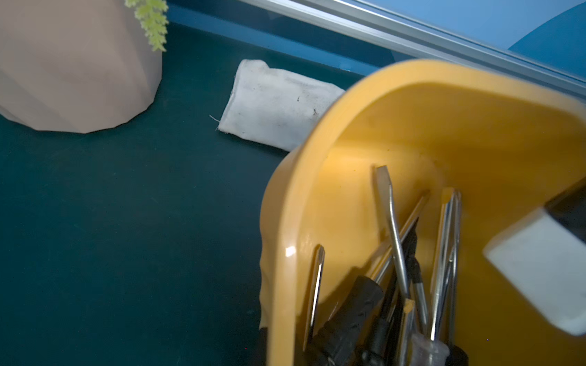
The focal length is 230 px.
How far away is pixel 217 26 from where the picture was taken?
1.061 feet

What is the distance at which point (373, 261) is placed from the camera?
140 millimetres

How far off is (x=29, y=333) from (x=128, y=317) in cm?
5.5

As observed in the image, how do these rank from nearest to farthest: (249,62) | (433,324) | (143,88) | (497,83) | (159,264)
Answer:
1. (497,83)
2. (433,324)
3. (159,264)
4. (143,88)
5. (249,62)

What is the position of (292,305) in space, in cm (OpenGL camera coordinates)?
(0.0, -3.3, -6.5)

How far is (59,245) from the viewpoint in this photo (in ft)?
0.513

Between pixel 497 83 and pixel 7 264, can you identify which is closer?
pixel 497 83

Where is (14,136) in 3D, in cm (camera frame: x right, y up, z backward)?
(-23.4, 3.7, -17.9)

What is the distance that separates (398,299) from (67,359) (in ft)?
0.669

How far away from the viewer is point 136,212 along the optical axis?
0.600 ft

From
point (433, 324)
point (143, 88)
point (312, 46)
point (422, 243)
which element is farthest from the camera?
point (312, 46)

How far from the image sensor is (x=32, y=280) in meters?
0.143

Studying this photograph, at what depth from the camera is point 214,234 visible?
193 mm

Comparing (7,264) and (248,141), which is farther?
(248,141)

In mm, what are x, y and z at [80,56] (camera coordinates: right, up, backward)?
(-140, 78, -146)

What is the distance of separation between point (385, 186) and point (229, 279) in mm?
133

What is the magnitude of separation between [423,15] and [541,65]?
20.5 centimetres

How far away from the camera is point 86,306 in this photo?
14.6cm

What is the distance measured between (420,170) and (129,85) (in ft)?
0.764

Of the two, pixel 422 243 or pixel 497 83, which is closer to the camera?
pixel 497 83

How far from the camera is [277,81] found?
0.285 metres

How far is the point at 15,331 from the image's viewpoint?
0.130 meters

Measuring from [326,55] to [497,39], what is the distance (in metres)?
0.257
